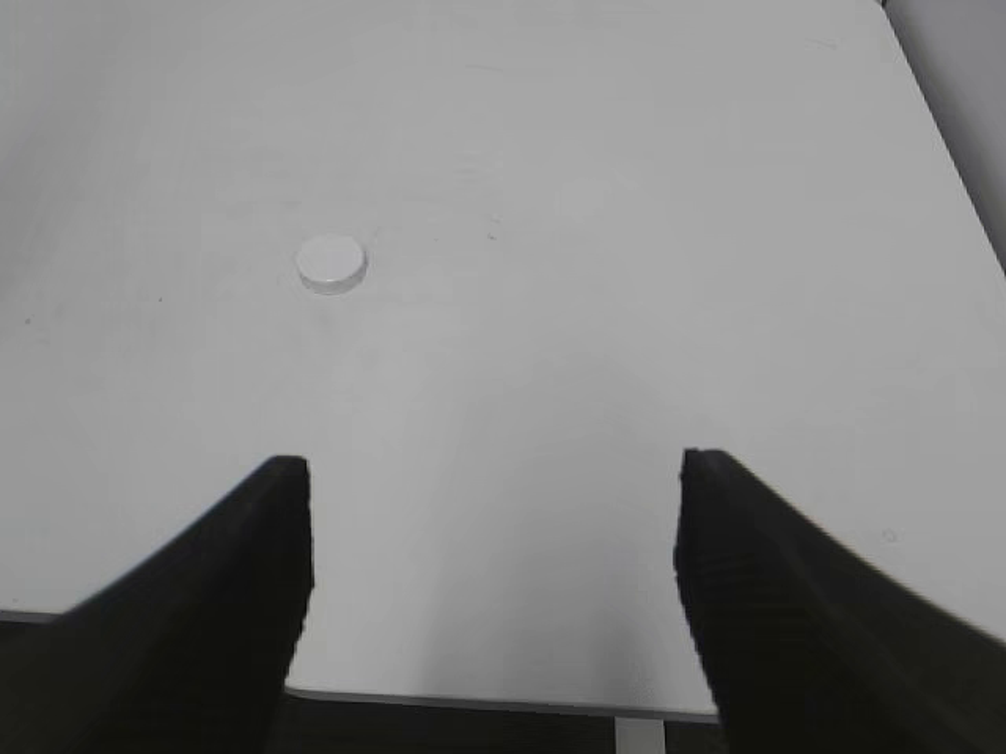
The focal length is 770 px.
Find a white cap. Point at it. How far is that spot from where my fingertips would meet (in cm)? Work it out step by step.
Where the fingertips would meet: pixel (499, 510), depth ≈ 12.1 cm
White cap: pixel (330, 259), depth ≈ 44.4 cm
Ahead = object depth - fingertip depth = 44.4 - 12.1 = 32.3 cm
Right of the fingertips ≈ -10.0 cm
Down from the fingertips ≈ -7.7 cm
Straight-line distance = √(ahead² + right² + down²) = √(32.3² + (-10.0)² + (-7.7)²) = 34.7 cm
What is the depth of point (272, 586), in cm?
10.1
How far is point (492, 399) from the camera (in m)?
0.397
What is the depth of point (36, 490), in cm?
35.5
